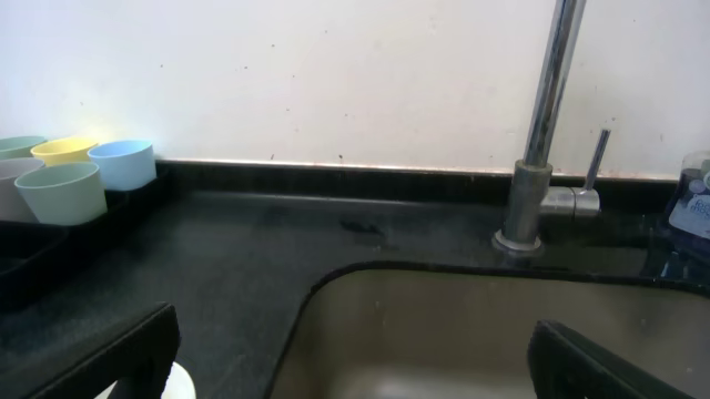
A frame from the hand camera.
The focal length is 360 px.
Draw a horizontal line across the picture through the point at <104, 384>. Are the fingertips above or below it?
above

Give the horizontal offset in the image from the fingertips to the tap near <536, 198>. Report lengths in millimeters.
right: 185 millimeters

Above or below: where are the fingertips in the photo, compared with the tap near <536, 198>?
below

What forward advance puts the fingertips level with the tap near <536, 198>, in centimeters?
27 centimeters

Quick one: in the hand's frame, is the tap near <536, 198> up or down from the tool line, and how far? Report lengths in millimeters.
down: 98 millimeters

